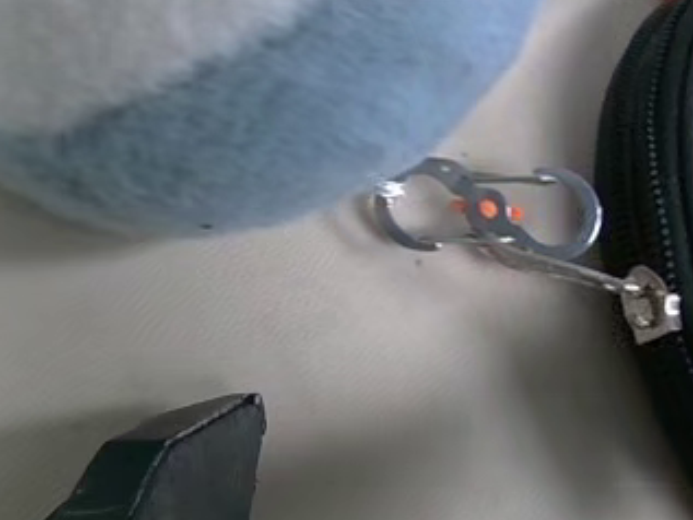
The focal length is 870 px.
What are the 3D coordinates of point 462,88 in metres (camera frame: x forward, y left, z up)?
(0.109, -0.015, 0.022)

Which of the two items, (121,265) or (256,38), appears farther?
(121,265)

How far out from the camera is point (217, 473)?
3.43 inches

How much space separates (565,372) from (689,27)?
2.36 inches

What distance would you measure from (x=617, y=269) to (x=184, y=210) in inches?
2.71

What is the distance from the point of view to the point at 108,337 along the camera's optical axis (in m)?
0.116

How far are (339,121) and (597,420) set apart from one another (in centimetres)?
6.9

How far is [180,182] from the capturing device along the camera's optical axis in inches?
3.94

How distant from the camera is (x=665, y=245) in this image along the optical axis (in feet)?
0.404

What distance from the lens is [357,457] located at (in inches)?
4.72

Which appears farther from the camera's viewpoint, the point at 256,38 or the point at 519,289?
the point at 519,289

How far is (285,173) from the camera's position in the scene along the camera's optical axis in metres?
0.102

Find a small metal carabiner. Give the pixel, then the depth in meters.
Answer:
(492, 213), 0.138 meters

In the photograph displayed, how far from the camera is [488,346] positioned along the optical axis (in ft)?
0.438

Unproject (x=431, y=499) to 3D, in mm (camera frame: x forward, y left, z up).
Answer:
(120, -12, -34)

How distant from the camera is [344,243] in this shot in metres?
0.133
